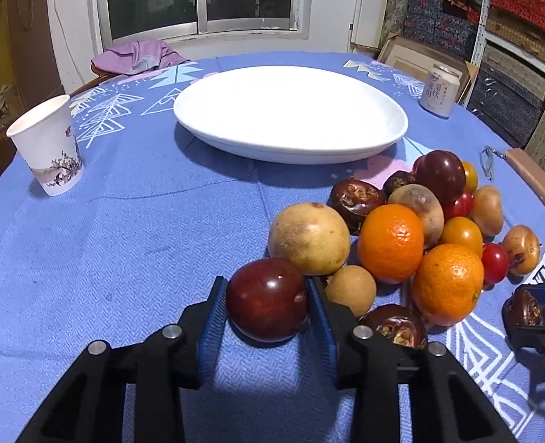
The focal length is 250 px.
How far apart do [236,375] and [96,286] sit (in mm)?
101

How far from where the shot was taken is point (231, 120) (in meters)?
0.26

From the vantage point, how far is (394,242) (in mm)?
119

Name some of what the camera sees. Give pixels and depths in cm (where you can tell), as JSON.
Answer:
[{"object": "dark red plum", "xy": [266, 299], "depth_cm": 10.3}, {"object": "blue patterned cloth", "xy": [138, 239], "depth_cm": 15.6}, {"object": "dark brown fruit", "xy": [520, 313]}]

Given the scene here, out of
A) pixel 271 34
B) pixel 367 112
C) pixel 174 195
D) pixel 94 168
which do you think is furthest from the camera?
pixel 271 34

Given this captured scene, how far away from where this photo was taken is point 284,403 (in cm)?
9.7

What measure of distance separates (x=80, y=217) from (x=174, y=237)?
3.69 inches

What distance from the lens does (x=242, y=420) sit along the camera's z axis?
0.09 metres

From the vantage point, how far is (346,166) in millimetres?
221

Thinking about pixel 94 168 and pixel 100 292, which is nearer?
pixel 100 292

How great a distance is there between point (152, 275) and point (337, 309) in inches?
4.27

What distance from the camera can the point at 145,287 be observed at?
0.436 ft

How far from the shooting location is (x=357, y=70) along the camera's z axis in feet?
1.55

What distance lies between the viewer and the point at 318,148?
168mm

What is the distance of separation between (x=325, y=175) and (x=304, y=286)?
123mm

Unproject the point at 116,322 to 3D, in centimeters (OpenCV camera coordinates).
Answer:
(-8.8, 5.7, 11.5)

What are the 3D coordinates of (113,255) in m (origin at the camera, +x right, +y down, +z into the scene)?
(-0.106, 0.023, 0.145)

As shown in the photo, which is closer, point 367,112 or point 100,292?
point 100,292
